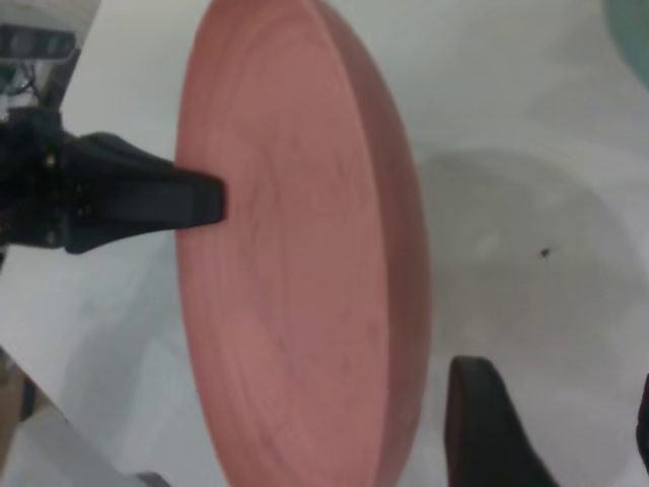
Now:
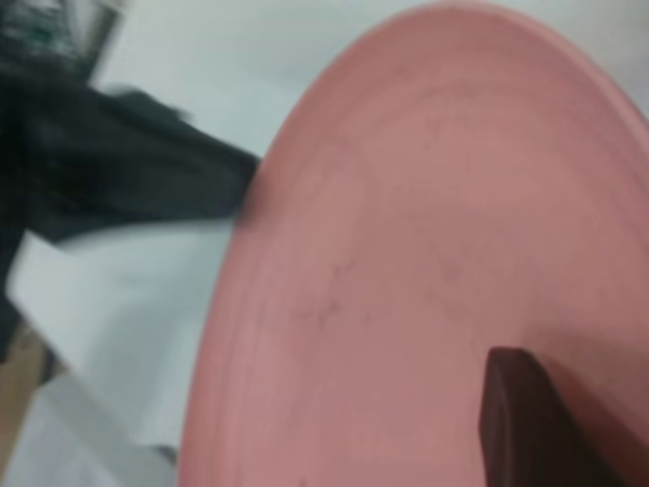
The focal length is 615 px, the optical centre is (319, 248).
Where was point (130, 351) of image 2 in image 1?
[100, 376]
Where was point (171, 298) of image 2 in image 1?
[140, 322]
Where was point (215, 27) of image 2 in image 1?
[179, 58]
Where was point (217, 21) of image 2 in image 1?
[180, 52]
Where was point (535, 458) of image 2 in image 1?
on the gripper
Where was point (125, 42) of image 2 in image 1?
[90, 73]
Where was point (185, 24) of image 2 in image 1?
[149, 56]
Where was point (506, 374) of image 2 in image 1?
on the gripper
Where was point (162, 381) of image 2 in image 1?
[133, 405]
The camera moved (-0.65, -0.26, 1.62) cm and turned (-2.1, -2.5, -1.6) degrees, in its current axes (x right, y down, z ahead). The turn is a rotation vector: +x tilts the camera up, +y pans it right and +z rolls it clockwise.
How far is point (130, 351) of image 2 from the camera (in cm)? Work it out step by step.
Same point in image 1: (100, 376)
Lens distortion: small
Without the rotation = (100, 376) rotated by (2.1, 2.5, 1.6) degrees = (128, 345)
Shift in y = 345 - 351 = -6 px, too small to triangulate
Depth by eye ≈ 52.2 cm
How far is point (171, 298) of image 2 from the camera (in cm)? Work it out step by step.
Same point in image 1: (140, 322)
Lens distortion: small
Without the rotation = (140, 322) rotated by (2.1, 2.5, 1.6) degrees = (168, 294)
Shift in y = 294 - 298 = -4 px, too small to triangulate
Depth by eye ≈ 50.4 cm
